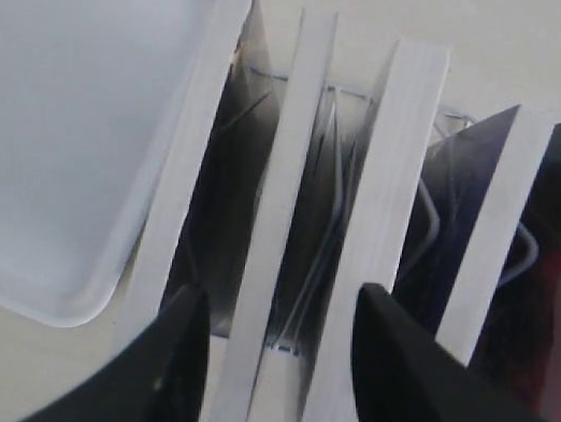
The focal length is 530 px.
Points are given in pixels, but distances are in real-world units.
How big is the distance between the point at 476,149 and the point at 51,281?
296mm

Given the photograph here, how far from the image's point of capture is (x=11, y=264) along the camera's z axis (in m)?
0.367

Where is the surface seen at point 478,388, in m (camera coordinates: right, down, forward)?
(0.029, 0.026, 0.080)

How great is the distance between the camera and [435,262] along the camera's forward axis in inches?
7.49

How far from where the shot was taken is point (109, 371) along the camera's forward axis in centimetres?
8.2

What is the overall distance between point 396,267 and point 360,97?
0.238 metres

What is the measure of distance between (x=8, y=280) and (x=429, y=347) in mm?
347

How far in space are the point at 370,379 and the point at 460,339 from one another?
0.224 ft

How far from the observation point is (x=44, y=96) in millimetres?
372

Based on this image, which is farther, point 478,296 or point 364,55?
point 364,55

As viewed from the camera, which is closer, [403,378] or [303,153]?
[403,378]

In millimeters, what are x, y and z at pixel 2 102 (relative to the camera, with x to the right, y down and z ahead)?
(-193, -75, 371)

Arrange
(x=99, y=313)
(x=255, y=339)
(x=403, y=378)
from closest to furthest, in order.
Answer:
(x=403, y=378) < (x=255, y=339) < (x=99, y=313)

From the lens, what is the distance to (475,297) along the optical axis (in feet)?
0.533

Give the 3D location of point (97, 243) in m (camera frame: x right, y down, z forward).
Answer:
(-0.126, 0.022, 0.370)

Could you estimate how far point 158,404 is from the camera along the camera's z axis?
0.075 m

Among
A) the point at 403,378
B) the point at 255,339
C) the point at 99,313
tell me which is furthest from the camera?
the point at 99,313

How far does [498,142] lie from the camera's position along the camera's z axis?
0.171m

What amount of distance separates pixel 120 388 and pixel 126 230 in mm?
301

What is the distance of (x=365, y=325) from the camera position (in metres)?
0.107

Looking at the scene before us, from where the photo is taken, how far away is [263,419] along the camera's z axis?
0.371 m

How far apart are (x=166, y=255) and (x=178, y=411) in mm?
75

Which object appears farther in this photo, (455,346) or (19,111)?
(19,111)
